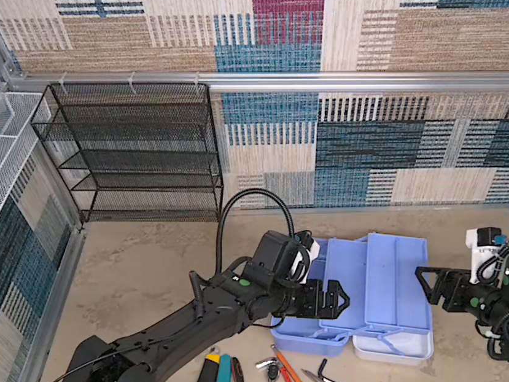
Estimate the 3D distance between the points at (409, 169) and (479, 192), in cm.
21.9
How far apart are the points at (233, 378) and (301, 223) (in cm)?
46.1
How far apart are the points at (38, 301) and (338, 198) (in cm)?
78.4
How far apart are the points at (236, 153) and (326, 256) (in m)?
0.35
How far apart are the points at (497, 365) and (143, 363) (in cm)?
74.9
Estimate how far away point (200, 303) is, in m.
0.58
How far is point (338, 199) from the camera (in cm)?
126.0
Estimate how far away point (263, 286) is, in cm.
69.3
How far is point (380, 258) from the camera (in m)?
0.97
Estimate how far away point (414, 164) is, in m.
1.18
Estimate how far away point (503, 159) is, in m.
1.16
